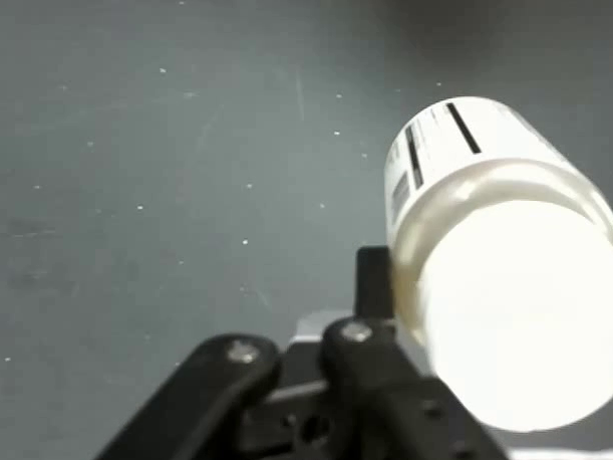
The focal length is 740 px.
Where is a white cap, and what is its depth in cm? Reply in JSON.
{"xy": [535, 315], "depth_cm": 13.5}
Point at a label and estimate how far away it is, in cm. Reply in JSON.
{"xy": [469, 132], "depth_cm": 18.2}
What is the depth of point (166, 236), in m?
0.385
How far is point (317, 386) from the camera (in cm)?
11.7
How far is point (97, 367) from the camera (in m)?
0.409
